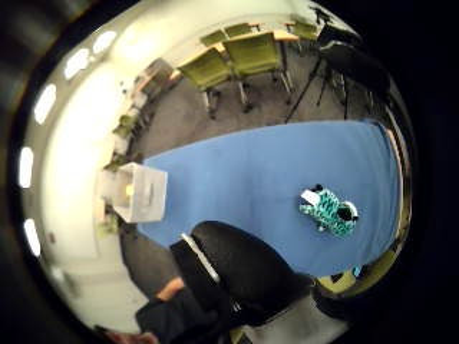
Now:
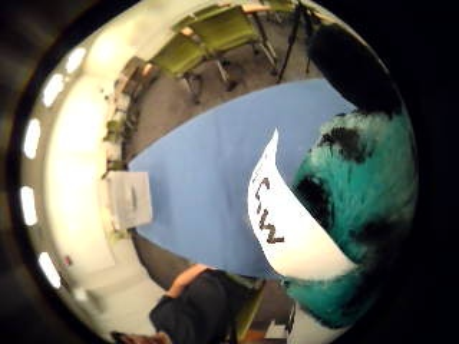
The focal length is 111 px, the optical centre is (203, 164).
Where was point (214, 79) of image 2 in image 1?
[233, 99]
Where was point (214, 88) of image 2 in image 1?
[231, 107]
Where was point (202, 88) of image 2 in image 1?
[220, 104]
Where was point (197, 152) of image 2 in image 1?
[225, 163]
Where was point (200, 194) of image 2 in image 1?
[222, 198]
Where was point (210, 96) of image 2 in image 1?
[226, 114]
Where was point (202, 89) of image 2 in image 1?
[220, 106]
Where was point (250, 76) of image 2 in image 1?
[266, 102]
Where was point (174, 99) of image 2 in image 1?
[191, 109]
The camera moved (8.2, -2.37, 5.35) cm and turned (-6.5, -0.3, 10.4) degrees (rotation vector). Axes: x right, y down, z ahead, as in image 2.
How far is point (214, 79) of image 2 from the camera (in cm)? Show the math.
Same point in image 1: (233, 99)
Lens distortion: too large to triangulate
Depth ≈ 112.0 cm
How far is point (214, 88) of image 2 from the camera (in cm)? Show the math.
Same point in image 1: (231, 107)
Lens distortion: too large to triangulate
Depth ≈ 111.7 cm
